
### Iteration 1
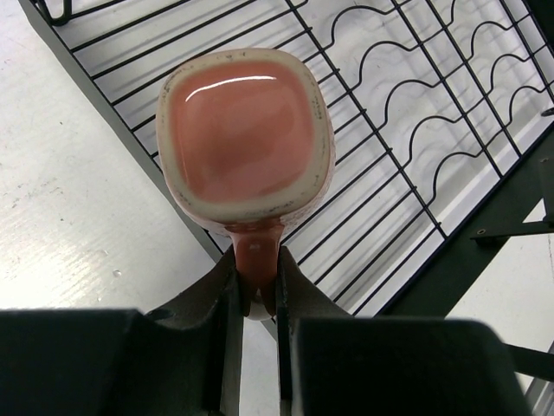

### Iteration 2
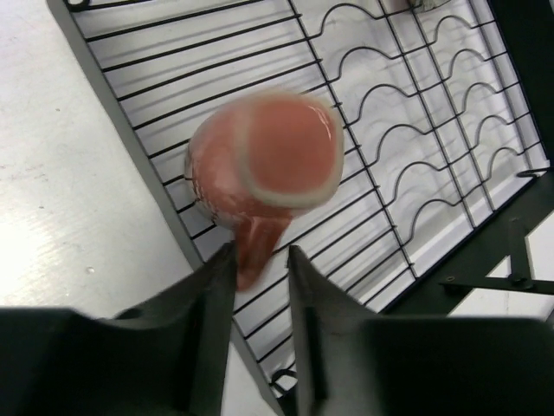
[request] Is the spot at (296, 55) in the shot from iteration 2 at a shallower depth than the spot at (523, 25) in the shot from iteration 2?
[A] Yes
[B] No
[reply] A
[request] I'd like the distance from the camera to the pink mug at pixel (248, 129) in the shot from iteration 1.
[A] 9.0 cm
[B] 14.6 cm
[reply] A
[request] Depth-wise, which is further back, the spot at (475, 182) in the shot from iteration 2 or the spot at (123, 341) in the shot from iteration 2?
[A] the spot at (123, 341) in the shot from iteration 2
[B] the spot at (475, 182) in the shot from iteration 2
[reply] B
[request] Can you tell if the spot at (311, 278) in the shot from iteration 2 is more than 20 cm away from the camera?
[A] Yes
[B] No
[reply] B
